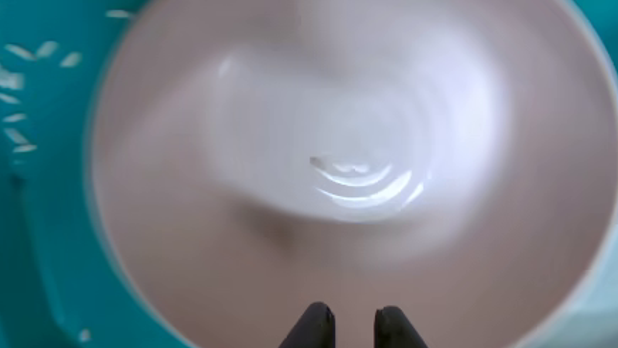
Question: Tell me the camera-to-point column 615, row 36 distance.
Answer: about 13.9 cm

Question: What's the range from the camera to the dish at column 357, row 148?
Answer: about 14.8 cm

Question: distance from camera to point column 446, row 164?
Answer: about 14.7 cm

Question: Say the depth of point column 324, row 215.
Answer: about 15.5 cm

